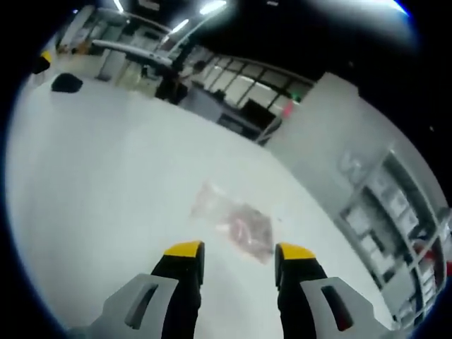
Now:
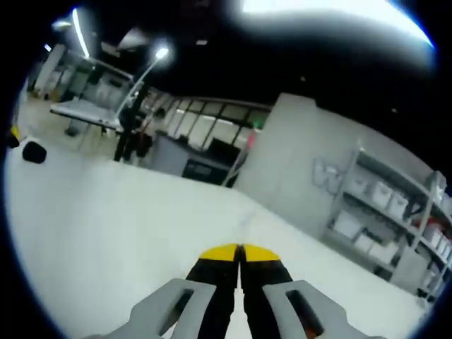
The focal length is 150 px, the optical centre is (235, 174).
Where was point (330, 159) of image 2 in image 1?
[359, 151]
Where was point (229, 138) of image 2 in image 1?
[266, 102]
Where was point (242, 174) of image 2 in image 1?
[273, 139]
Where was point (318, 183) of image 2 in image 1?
[342, 169]
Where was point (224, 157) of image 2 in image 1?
[258, 120]
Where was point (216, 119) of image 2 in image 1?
[254, 81]
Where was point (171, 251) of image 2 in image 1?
[218, 190]
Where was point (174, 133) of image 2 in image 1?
[209, 87]
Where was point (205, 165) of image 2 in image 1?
[237, 122]
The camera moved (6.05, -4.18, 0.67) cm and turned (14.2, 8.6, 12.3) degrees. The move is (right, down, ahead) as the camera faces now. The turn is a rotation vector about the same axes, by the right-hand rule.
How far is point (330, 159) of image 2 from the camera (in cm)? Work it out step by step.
In image 1: (359, 151)
Lens distortion: too large to triangulate
Depth by eye ≈ 217.4 cm
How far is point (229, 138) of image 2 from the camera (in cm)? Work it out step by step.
In image 1: (266, 102)
Lens distortion: too large to triangulate
Depth by eye ≈ 385.3 cm
